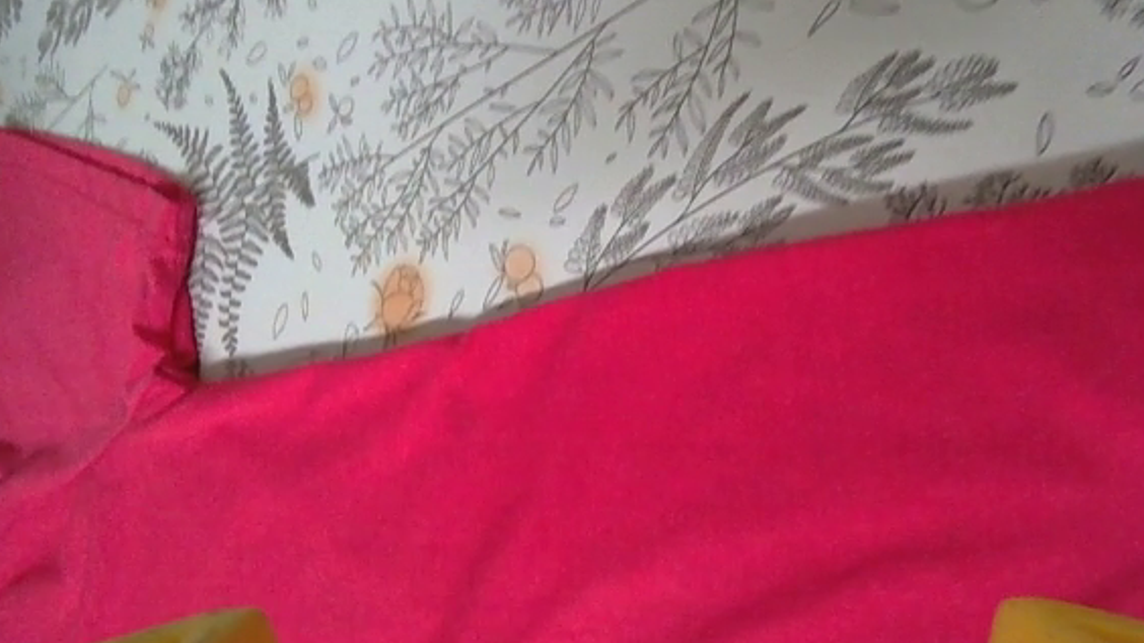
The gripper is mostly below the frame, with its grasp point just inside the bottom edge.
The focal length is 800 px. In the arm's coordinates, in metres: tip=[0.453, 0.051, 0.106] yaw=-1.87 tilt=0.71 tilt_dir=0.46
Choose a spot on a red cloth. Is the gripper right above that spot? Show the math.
Red cloth: at (662, 548)
Going straight down, the gripper lands at: (837, 523)
Gap right in the image ≈ -0.041 m
Gap up in the image ≈ -0.009 m
Image right, in the arm's axes = (cos(yaw), sin(yaw)) = (cos(-1.87), sin(-1.87)) = (-0.295, -0.956)
Image up, in the arm's axes = (-sin(yaw), cos(yaw)) = (0.956, -0.295)
Move = gap right · image right + gap up · image up = -0.041 · (-0.295, -0.956) + (-0.009) · (0.956, -0.295) = (0.003, 0.042) m
New position = tip + move = (0.453, 0.051) + (0.003, 0.042) = (0.456, 0.093) m
Length of the move = √(0.003² + 0.042²) = 0.042 m
Lined up (within 0.02 m)? 0.042 ≥ 0.02, so no
